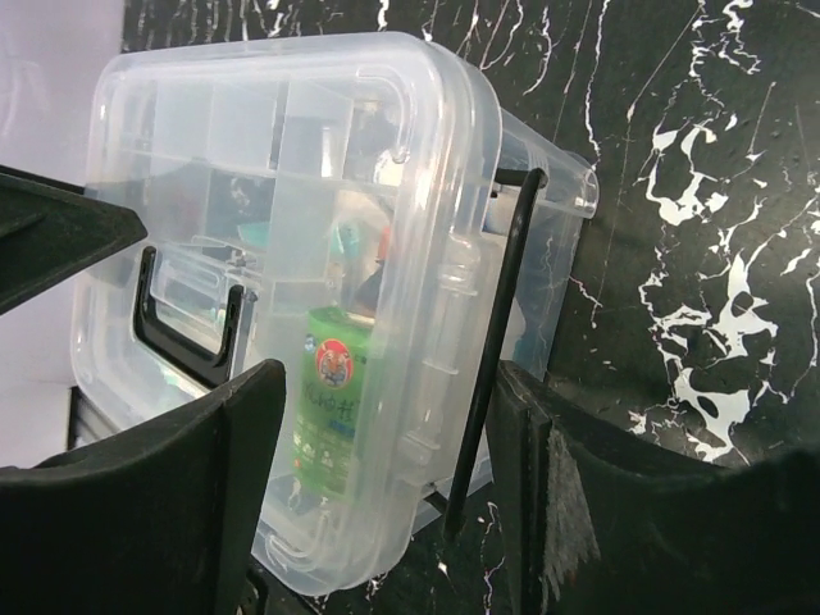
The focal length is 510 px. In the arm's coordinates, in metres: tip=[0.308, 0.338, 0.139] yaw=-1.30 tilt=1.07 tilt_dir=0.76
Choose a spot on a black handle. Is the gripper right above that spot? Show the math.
Black handle: at (209, 368)
Where the gripper would land: (383, 368)
Offset right in the picture ≈ -0.073 m
Offset up in the picture ≈ -0.004 m
Picture right, in the arm's axes = (cos(yaw), sin(yaw)) = (cos(-1.30), sin(-1.30)) = (0.267, -0.964)
Picture up, in the arm's axes = (-sin(yaw), cos(yaw)) = (0.964, 0.267)
Move = offset right × picture right + offset up × picture up = -0.073 × (0.267, -0.964) + (-0.004) × (0.964, 0.267) = (-0.023, 0.069) m
Target = tip + move = (0.308, 0.338) + (-0.023, 0.069) = (0.285, 0.407) m
Distance to move = √((-0.023)² + 0.069²) = 0.073 m
Lined up (within 0.02 m)? 0.073 ≥ 0.02, so no
